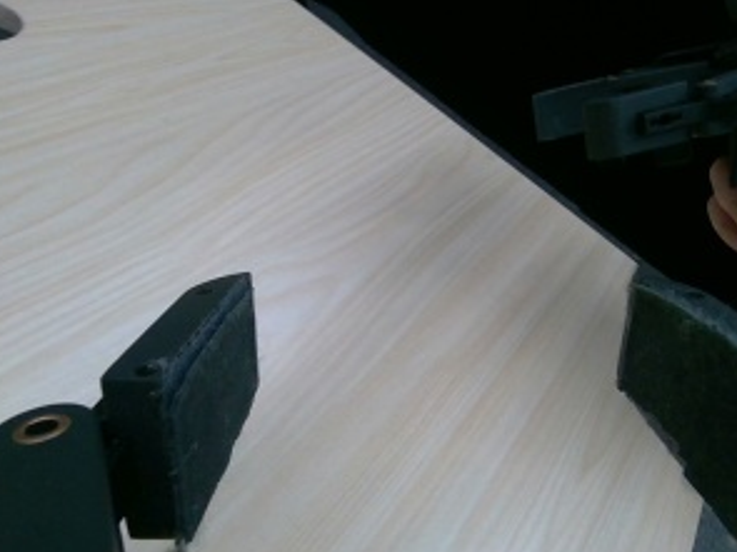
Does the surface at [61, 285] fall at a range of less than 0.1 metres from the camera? nope
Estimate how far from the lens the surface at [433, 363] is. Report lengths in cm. It's about 29.5 centimetres away.
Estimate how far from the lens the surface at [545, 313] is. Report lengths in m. The surface at [545, 313] sits about 0.348 metres away.
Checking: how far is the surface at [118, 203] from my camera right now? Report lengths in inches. I'd say 11.6 inches.
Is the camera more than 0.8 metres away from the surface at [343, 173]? nope
